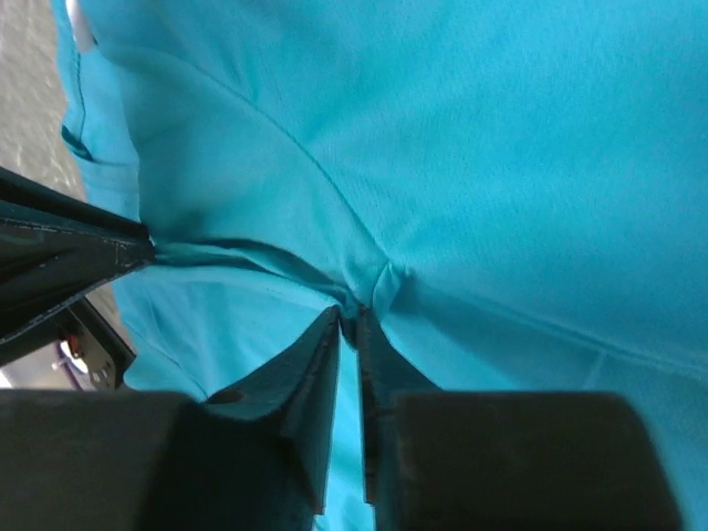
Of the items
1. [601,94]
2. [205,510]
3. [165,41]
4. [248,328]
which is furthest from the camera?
[248,328]

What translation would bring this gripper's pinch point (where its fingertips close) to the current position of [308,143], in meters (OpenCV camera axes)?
(-0.014, -0.061, 0.004)

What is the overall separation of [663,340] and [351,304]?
9.8 cm

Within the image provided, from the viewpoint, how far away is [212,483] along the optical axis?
4.7 centimetres

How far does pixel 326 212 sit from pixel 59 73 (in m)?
0.207

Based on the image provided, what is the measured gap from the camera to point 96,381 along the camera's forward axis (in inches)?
16.32

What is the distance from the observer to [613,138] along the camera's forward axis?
0.332ft

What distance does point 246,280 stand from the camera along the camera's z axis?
19.6 cm

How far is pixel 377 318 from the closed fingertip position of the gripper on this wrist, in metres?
0.013

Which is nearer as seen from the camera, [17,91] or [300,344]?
[300,344]

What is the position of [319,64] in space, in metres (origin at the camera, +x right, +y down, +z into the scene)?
(-0.014, -0.064, 0.139)

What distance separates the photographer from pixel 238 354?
24.8 centimetres

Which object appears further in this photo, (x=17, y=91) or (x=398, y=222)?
(x=17, y=91)

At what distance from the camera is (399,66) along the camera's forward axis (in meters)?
0.124

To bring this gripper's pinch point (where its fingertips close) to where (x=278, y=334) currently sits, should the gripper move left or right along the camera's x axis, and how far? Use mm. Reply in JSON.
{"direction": "left", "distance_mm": 37}

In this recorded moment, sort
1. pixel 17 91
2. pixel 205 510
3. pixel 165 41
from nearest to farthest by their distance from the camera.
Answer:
pixel 205 510, pixel 165 41, pixel 17 91

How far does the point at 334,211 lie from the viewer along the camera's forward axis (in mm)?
155

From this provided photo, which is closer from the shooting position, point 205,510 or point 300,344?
point 205,510

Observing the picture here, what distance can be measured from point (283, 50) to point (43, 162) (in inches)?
10.55

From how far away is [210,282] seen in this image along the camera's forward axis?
232mm

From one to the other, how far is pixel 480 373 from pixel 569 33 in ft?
0.340

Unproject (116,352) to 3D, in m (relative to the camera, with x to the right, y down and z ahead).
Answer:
(-0.211, 0.076, 0.370)

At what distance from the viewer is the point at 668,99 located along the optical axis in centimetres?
9.3

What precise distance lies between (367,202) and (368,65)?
0.042 meters

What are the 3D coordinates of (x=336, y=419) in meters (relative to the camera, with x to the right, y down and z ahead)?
(-0.012, 0.073, 0.204)

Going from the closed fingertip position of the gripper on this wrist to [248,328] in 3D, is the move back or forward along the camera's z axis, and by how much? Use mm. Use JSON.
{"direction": "forward", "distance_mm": 82}

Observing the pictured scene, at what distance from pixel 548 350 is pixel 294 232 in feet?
0.327
